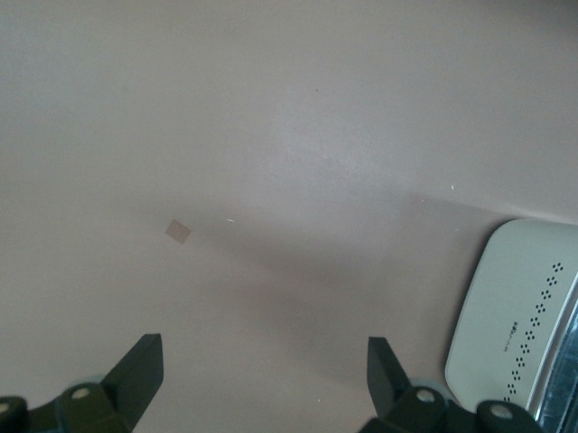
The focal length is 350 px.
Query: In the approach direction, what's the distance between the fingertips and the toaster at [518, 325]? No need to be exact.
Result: about 16 cm
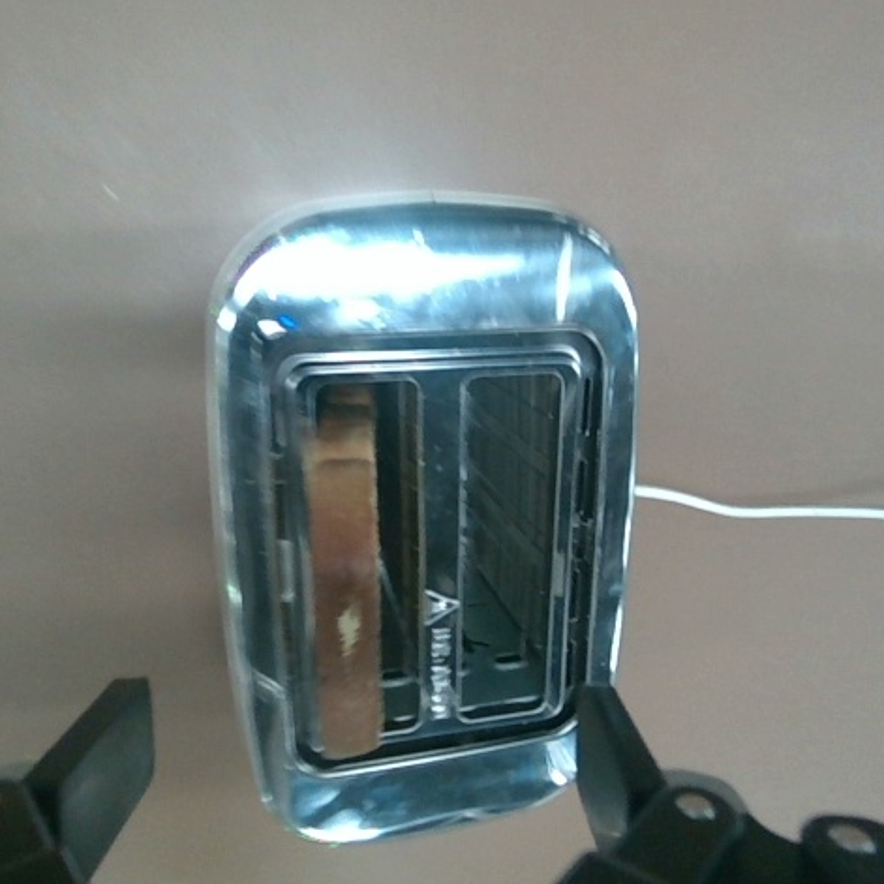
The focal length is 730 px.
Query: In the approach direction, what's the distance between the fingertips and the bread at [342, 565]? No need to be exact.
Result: about 6 cm
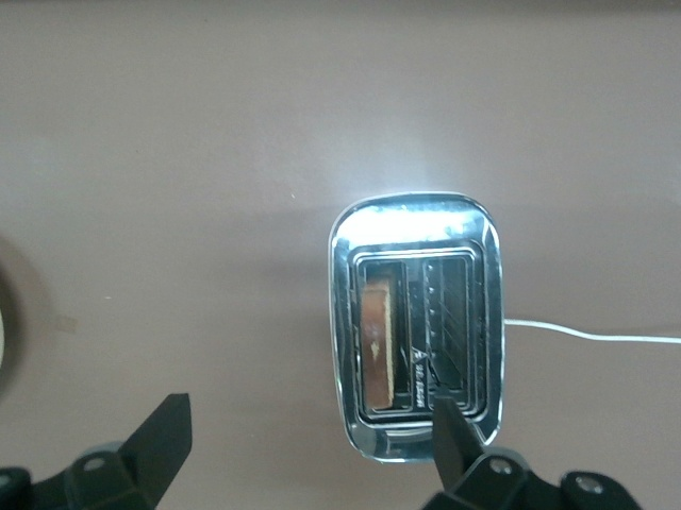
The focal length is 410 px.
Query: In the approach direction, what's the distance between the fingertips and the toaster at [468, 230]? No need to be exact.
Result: about 20 cm
